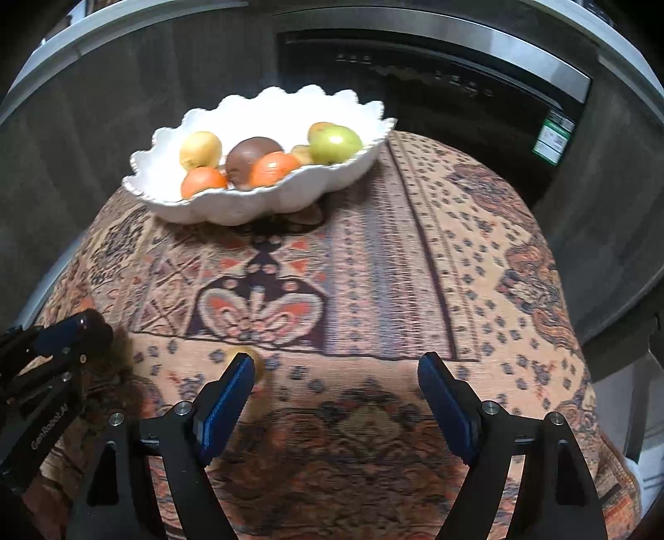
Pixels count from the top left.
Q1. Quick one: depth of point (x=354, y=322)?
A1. about 16.8 cm

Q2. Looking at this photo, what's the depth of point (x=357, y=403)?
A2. about 13.7 cm

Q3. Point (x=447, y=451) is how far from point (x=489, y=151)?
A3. about 42.8 cm

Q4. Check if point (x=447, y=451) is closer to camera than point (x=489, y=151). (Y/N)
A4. Y

